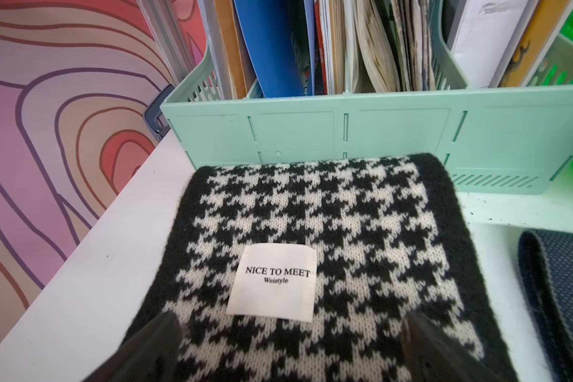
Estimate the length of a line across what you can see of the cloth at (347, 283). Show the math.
Real size ≈ 19.5 cm
Edge pixels: (146, 296), (481, 276)
Size in pixels = √((481 - 146)² + (296 - 276)²) = 336 px
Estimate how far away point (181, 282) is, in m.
0.148
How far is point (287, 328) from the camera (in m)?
0.123
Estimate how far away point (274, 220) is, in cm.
16.6
